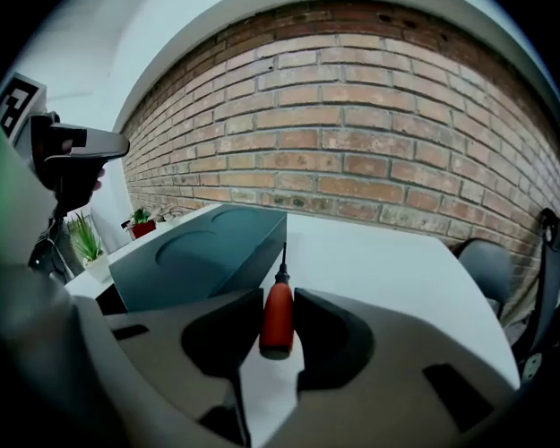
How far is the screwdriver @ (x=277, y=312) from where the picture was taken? 9 centimeters
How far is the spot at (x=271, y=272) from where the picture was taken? 20 centimeters
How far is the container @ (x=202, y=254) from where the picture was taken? 13 centimeters
